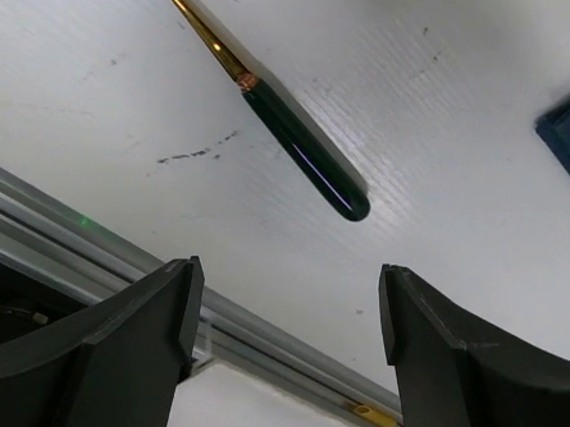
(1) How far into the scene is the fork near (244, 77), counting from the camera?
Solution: 189 mm, roughly.
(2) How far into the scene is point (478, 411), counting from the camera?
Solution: 67 mm, roughly.
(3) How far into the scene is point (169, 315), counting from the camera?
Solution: 129 mm, roughly.
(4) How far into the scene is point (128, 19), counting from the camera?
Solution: 182 mm, roughly.
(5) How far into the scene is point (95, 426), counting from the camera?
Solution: 86 mm, roughly.
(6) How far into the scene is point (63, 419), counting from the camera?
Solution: 76 mm, roughly.
